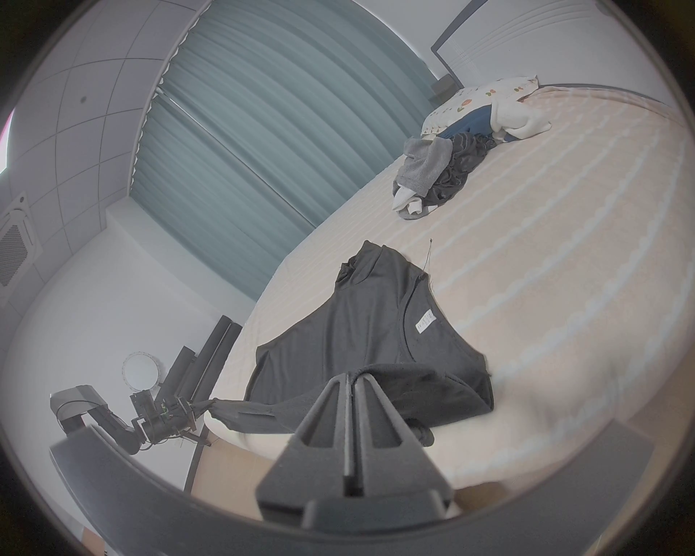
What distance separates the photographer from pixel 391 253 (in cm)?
37.4

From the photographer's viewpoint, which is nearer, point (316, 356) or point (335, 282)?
point (316, 356)

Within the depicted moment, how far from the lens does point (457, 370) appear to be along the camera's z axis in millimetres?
170

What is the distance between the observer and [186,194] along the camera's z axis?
1636mm

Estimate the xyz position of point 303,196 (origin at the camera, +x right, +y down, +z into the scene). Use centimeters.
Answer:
(-40.6, -75.9, 164.0)

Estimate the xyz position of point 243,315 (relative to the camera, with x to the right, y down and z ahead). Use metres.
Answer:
(-1.489, 0.540, 2.479)

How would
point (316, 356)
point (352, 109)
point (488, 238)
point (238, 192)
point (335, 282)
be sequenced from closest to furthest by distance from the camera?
1. point (488, 238)
2. point (316, 356)
3. point (335, 282)
4. point (352, 109)
5. point (238, 192)

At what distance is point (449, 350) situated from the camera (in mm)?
192

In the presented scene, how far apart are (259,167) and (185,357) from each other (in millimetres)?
2240

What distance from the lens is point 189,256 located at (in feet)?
7.02

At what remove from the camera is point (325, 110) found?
1.17m

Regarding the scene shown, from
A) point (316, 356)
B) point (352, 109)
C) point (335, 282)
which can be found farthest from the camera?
point (352, 109)

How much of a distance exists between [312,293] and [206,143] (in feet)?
6.42

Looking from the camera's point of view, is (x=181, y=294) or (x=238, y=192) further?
(x=181, y=294)

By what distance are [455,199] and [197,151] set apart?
2274 millimetres

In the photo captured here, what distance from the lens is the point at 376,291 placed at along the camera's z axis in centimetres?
37.5

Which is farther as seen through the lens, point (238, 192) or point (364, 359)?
point (238, 192)

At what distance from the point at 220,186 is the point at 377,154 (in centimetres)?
156.9

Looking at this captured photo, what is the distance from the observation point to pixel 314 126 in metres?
1.25

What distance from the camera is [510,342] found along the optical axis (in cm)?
14.8

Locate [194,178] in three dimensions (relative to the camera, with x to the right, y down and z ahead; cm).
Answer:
(-163.6, -107.0, 151.7)

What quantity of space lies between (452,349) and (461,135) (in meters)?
0.51

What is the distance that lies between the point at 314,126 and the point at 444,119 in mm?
1031
